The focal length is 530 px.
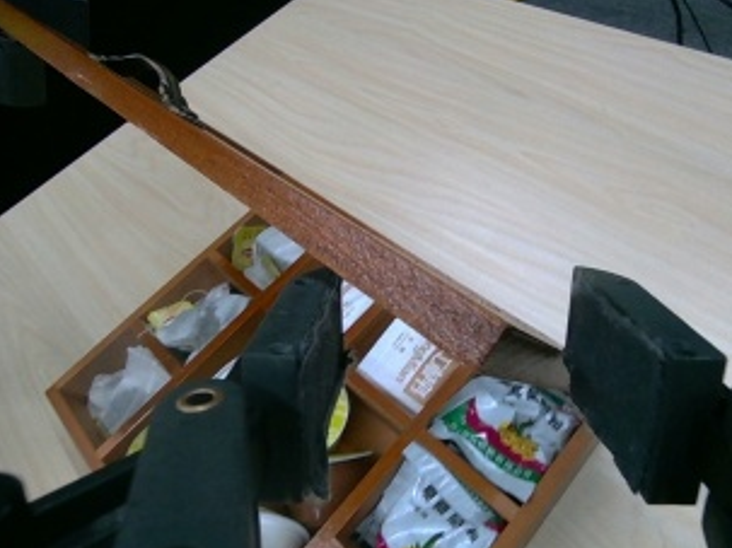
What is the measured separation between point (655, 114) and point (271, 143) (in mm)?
325

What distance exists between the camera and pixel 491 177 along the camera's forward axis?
0.396m

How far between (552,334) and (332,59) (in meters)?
0.371

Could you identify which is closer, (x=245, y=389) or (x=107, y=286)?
(x=245, y=389)

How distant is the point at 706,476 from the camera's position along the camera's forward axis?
67mm

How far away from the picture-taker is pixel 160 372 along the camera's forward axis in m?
0.322

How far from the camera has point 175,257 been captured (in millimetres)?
439

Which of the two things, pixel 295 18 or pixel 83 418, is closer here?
pixel 83 418

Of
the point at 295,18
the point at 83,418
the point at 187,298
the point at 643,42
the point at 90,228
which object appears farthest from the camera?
the point at 295,18

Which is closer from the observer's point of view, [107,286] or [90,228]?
[107,286]

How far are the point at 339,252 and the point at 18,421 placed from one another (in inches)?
15.81

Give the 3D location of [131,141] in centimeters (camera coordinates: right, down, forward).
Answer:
(-23.4, -13.4, 54.7)

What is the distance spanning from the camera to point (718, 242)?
12.44 inches

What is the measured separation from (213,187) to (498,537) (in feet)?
1.215

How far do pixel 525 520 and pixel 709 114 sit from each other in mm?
335

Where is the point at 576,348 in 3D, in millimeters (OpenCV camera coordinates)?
(37, 13, 90)

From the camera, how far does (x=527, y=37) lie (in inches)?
18.81

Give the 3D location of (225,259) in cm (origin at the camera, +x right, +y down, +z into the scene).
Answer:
(-9.0, -1.0, 35.1)

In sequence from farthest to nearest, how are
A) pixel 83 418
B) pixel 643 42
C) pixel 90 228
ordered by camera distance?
pixel 90 228 > pixel 643 42 > pixel 83 418

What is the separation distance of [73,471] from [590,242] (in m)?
0.371

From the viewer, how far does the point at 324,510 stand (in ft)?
0.868

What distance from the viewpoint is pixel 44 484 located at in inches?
14.04

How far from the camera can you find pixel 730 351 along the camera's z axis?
28.0 cm
